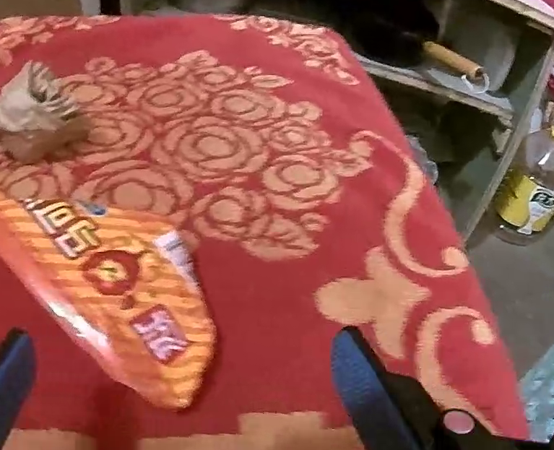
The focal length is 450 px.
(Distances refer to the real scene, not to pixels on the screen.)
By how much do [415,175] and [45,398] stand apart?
0.22 meters

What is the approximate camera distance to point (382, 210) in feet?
0.76

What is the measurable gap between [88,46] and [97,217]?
224 millimetres

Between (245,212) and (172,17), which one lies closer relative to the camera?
(245,212)

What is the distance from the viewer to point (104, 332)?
0.13 meters

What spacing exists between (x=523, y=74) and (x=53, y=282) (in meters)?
0.78

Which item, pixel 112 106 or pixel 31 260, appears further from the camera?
pixel 112 106

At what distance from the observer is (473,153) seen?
85.3 cm

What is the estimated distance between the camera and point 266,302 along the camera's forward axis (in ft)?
0.60

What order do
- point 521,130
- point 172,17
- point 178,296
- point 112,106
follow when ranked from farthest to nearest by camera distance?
point 521,130
point 172,17
point 112,106
point 178,296

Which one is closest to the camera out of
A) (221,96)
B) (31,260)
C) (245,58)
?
(31,260)

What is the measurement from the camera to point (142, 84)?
0.939 ft

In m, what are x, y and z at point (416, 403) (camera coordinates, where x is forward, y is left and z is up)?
(0.087, -0.031, -0.038)

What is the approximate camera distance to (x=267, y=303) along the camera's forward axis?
182 millimetres

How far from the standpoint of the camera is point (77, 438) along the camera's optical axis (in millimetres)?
127

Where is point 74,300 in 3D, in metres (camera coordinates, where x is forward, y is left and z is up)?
(0.132, 0.065, -0.025)

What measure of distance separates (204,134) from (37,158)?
9.8 cm

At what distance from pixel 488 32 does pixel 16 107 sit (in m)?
0.75

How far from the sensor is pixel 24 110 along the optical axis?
0.19 meters

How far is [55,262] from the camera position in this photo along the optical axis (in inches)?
5.46

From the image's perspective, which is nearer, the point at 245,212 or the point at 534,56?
the point at 245,212

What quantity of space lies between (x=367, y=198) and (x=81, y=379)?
16.6 cm

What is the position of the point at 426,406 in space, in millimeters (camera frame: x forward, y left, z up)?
(87, -34, -38)
